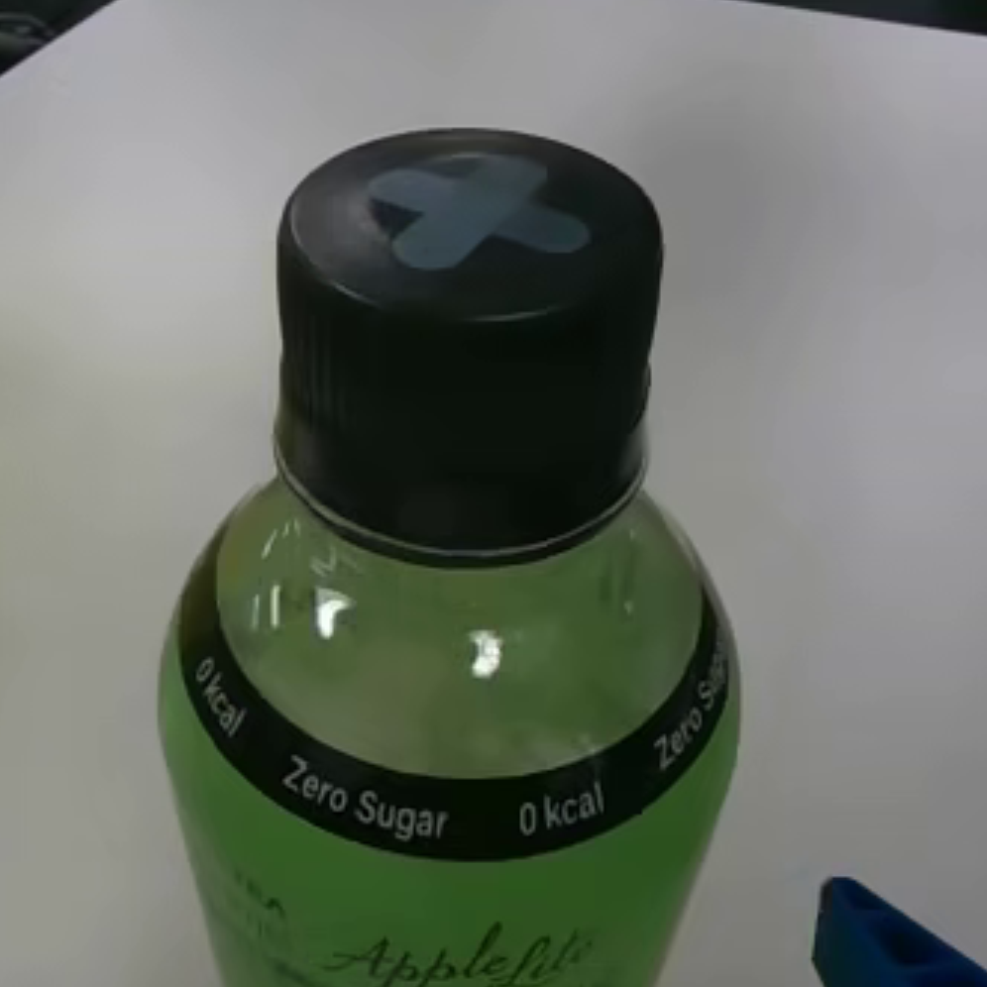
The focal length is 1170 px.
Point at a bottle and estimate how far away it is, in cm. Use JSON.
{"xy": [447, 750], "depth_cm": 10.1}
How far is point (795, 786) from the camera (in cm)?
29.4
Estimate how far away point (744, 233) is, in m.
0.49
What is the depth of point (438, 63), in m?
0.61
